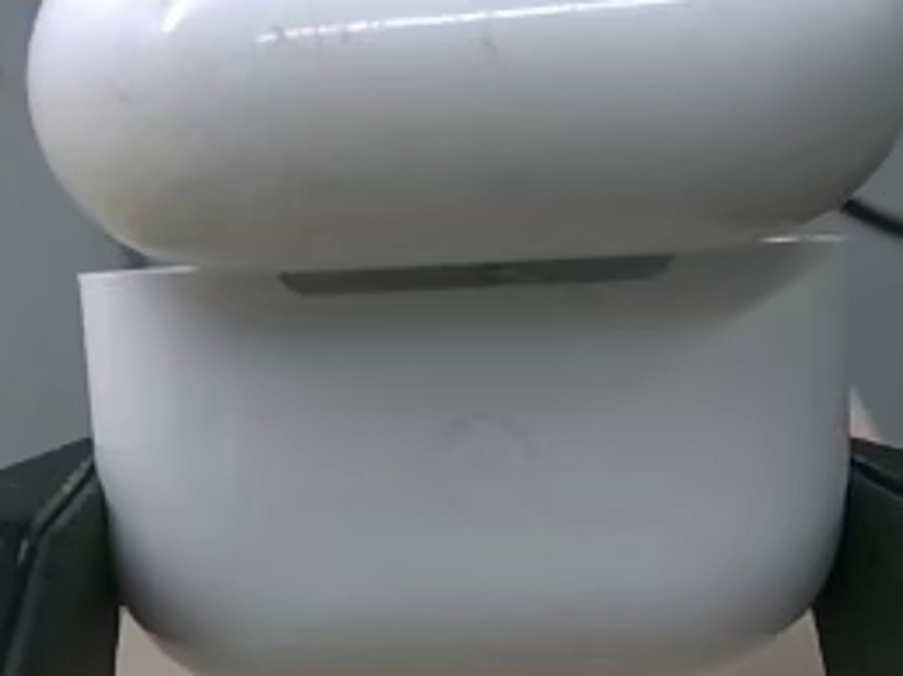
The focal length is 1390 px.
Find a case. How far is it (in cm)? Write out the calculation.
Position in the image: (467, 481)
Endpoints: (107, 492), (848, 460)
Apparent span = √((848 − 107)² + (492 − 460)²) = 742 px
Actual span ≈ 4.7 cm
Distance = focal length × actual span ÷ apparent span = 1390 × 4.7 ÷ 742 = 8.8 cm
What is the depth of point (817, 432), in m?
0.086
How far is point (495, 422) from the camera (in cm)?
8.4
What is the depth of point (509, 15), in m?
0.071
